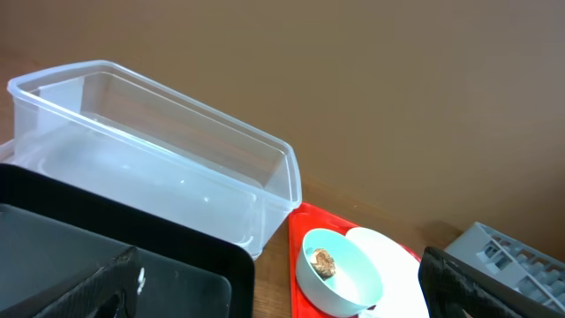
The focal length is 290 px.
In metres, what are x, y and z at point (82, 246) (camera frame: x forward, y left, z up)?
(0.269, 0.190, -0.082)

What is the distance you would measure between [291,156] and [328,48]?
9.49 inches

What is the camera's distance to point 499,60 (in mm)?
554

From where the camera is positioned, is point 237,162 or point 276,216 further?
point 237,162

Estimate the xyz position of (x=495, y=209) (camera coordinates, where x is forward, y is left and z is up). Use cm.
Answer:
(71.8, -53.9, -12.6)

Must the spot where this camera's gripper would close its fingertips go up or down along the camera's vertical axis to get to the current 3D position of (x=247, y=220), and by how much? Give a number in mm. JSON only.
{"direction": "down", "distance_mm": 35}

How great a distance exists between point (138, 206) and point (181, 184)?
0.067 metres

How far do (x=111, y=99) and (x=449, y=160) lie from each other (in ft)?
2.252

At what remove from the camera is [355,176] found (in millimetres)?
668

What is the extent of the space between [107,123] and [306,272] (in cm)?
37.2

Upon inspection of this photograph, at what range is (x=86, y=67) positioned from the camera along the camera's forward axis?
373 mm

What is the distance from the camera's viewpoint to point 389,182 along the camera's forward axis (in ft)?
2.223

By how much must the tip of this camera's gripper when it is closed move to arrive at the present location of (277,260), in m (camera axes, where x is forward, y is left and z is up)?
(0.290, 0.006, -0.101)

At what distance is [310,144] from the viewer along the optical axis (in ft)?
2.068

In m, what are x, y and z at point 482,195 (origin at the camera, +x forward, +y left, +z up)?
(0.698, -0.491, -0.088)

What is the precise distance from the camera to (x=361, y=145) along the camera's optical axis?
0.633m

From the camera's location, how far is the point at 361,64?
555 mm

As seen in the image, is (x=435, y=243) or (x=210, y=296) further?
(x=435, y=243)

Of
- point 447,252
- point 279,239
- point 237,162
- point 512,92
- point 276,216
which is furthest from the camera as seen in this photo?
point 447,252

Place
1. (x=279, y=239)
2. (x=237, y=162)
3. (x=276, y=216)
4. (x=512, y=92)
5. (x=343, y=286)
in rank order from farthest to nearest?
(x=512, y=92) → (x=237, y=162) → (x=279, y=239) → (x=343, y=286) → (x=276, y=216)

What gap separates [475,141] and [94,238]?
719 mm

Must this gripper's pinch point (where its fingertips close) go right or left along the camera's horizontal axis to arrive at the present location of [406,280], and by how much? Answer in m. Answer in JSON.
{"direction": "right", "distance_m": 0.212}

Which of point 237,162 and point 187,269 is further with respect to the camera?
point 237,162

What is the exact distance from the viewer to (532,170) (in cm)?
66.6

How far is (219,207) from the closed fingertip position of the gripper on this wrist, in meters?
0.231

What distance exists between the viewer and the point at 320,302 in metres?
0.334

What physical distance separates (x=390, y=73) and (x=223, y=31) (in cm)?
33.1
